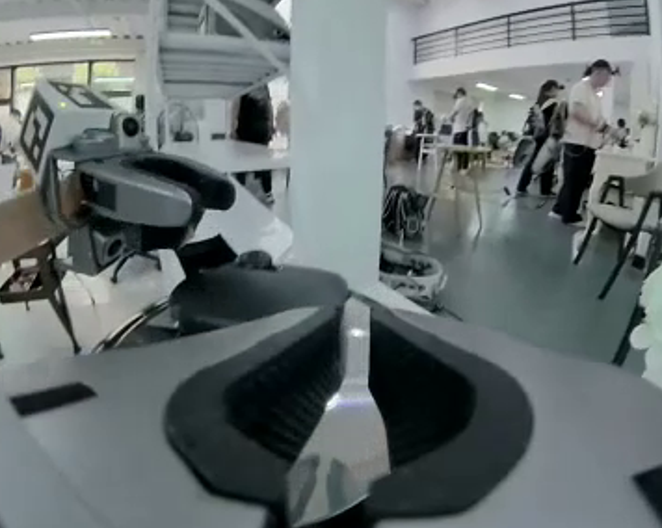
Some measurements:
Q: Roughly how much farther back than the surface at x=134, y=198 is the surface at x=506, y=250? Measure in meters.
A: 1.72 m
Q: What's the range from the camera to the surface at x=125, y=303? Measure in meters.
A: 1.86 m
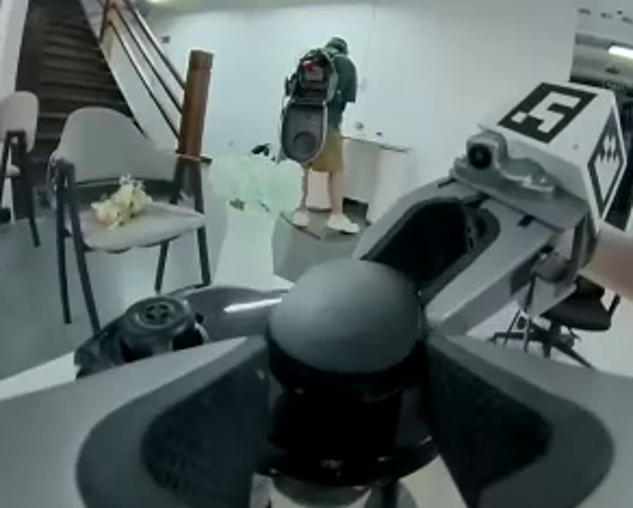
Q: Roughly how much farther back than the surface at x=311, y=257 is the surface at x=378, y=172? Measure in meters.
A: 0.64 m
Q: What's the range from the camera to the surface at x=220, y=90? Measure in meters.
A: 3.70 m
